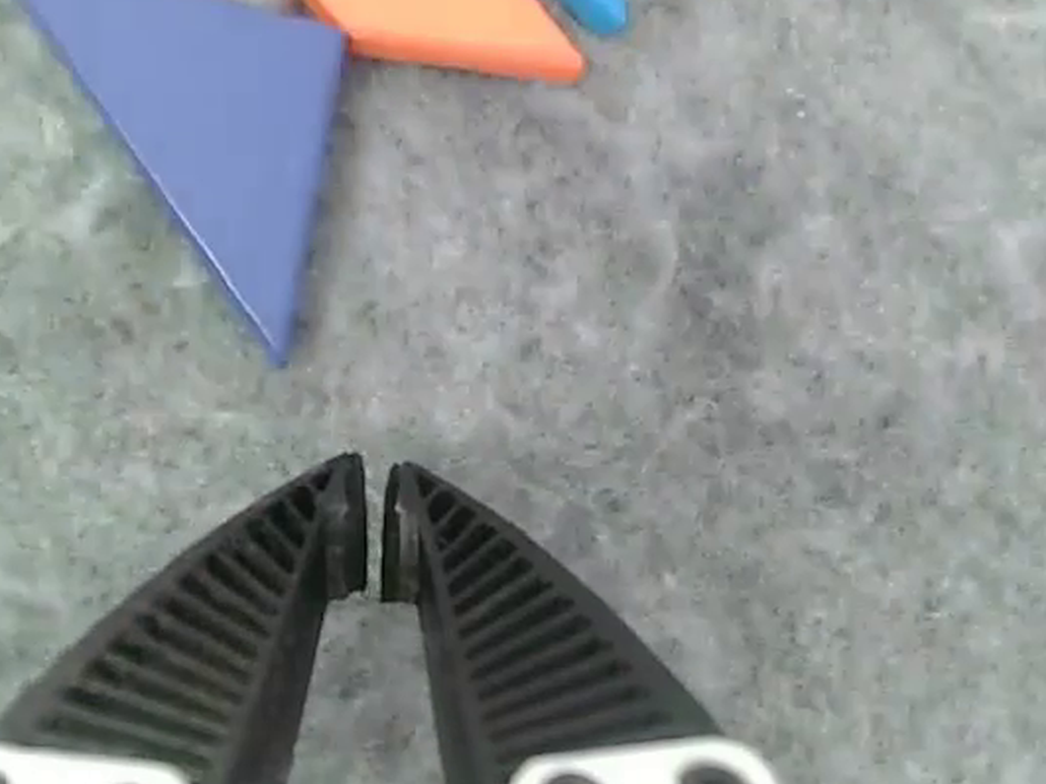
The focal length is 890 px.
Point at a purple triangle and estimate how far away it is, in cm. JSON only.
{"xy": [215, 89], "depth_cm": 12.1}
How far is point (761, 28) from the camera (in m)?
0.151
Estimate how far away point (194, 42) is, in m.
0.121
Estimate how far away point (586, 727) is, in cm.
8.2
